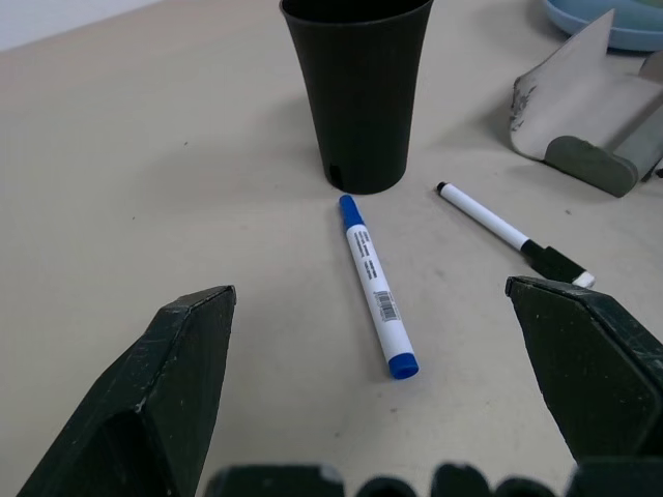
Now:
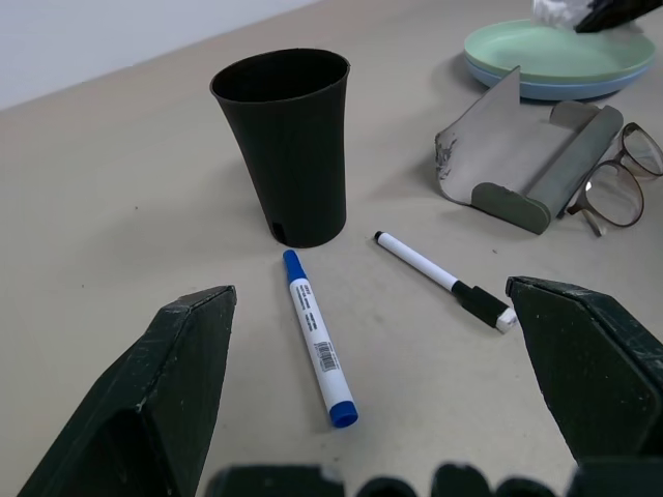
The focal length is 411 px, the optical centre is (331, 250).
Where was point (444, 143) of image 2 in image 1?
[523, 89]
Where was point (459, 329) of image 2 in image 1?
hidden
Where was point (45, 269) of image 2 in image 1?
[96, 199]
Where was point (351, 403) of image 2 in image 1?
[412, 355]
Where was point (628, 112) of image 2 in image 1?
out of view
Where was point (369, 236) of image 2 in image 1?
[431, 187]
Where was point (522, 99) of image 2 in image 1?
[609, 49]
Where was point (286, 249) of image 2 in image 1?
[342, 194]
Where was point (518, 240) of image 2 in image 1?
[595, 202]
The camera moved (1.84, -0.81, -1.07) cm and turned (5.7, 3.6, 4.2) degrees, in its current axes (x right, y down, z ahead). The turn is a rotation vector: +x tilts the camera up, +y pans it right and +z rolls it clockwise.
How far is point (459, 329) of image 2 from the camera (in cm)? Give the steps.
In image 1: hidden, so can't triangulate
Estimated depth ≈ 21.0 cm
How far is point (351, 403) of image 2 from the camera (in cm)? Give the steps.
In image 1: (412, 355)
Lens distortion: small
Corrected for the turn = (412, 355) rotated by (-5.7, -3.6, -4.2) degrees = (397, 393)
Disparity in x = 397 - 351 = 46 px
Pixels from centre = 397 - 331 = 66 px
Depth = (focal length × move right - pixels from centre × move ahead) / disparity = (411 × 1.84 - 66 × (-1.07)) / 46 = (756.24 - (-70.62)) / 46 = 826.86 / 46 = 18.0 cm
